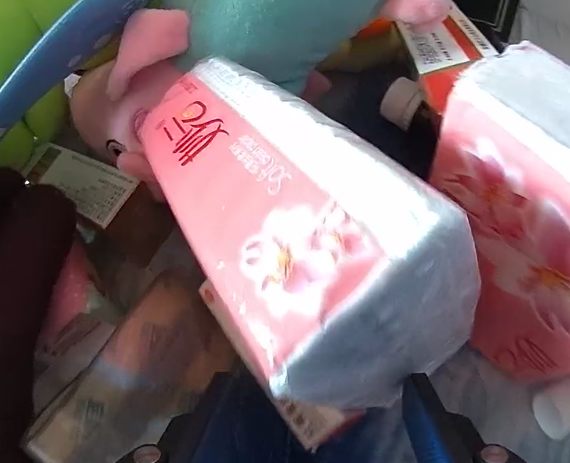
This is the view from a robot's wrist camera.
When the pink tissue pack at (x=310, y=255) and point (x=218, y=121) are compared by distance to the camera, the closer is the pink tissue pack at (x=310, y=255).
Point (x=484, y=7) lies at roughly 25 cm from the camera.
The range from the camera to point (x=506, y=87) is 8 cm.
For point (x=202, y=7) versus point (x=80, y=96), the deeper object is point (x=80, y=96).
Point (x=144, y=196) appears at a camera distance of 17 cm.
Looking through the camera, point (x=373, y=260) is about 6 cm away.
